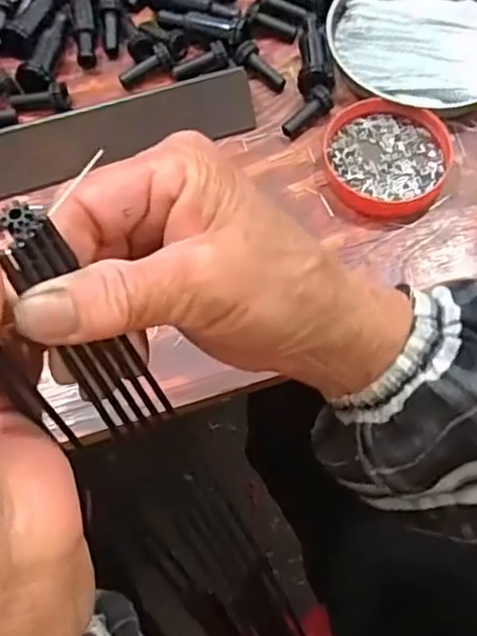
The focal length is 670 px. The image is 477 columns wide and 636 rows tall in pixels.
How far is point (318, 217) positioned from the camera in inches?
16.43

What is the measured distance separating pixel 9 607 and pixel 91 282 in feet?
0.320

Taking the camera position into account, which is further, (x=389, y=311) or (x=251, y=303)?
(x=389, y=311)

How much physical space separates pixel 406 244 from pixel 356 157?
0.068 m

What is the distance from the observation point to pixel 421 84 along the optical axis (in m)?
0.452

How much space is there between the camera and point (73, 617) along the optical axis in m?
0.218

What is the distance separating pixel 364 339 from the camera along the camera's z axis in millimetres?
242

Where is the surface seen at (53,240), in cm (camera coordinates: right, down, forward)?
(-5.7, -2.4, 21.3)

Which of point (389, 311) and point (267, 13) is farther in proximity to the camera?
point (267, 13)

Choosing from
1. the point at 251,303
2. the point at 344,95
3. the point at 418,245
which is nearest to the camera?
the point at 251,303

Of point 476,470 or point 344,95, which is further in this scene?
point 344,95

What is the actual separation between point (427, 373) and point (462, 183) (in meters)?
0.218

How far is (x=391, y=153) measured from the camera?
43.0 cm

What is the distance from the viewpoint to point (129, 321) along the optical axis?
0.211 m

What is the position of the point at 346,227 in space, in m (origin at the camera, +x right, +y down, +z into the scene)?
(0.068, -0.057, 0.414)

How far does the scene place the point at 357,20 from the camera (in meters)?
0.478

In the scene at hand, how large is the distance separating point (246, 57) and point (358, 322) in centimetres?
29.0

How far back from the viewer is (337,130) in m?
0.436

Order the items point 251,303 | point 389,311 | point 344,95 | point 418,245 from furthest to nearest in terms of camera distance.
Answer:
point 344,95 > point 418,245 > point 389,311 > point 251,303

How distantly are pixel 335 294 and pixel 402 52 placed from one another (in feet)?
0.998

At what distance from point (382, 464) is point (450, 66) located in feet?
1.040

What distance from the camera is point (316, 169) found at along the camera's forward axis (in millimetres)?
432

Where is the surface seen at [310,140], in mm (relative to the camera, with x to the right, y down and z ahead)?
(48, -118, 442)
